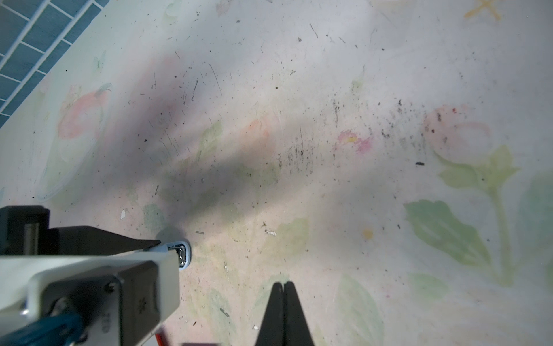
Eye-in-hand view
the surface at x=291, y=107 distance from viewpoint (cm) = 18.8
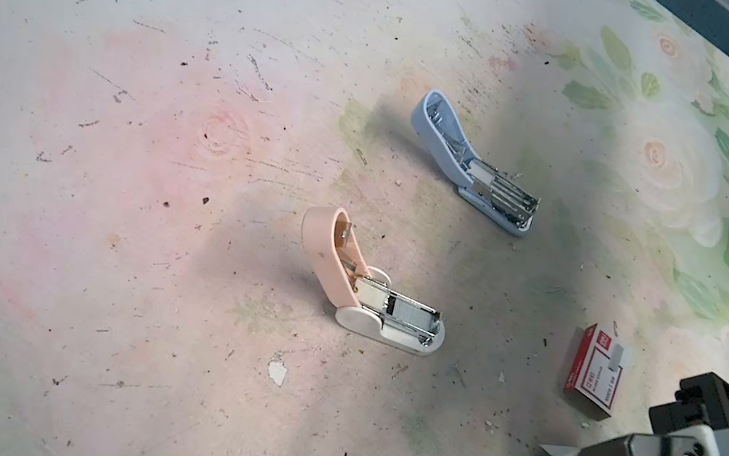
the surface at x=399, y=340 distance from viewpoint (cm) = 27.0
